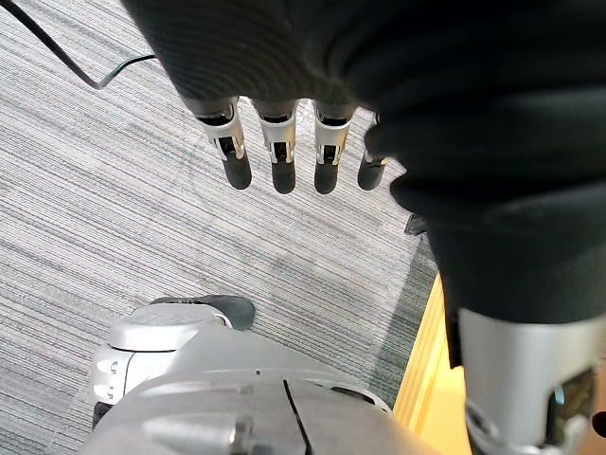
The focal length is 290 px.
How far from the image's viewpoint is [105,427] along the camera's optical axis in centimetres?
9.0

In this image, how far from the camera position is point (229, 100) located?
10.1 cm

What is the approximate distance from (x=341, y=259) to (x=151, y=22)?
0.569 metres

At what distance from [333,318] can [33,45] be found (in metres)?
0.790

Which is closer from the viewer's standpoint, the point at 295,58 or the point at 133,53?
the point at 295,58

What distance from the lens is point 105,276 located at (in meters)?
0.497

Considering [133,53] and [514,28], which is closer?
[514,28]

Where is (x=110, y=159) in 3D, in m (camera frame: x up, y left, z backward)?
(0.145, 0.378, -0.534)

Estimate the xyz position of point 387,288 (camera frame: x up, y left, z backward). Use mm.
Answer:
(-113, -167, -626)

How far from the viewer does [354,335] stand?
1.933 feet

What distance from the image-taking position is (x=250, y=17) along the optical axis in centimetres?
6.1

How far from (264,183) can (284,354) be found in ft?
1.573

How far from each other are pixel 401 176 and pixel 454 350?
4.5 centimetres

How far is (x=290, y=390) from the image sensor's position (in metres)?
0.117

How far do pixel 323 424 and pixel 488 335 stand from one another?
60mm

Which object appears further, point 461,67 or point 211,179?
point 211,179

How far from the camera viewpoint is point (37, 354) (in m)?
0.450

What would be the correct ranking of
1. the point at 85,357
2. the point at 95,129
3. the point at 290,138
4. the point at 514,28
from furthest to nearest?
1. the point at 95,129
2. the point at 85,357
3. the point at 290,138
4. the point at 514,28

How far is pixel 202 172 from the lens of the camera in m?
0.573

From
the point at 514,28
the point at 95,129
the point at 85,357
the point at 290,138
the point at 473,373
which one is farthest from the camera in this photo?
the point at 95,129

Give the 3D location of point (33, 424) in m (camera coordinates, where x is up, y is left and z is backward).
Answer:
(-0.290, 0.433, -0.432)

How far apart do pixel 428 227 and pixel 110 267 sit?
1.912 feet

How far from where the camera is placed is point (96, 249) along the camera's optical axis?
0.502 m
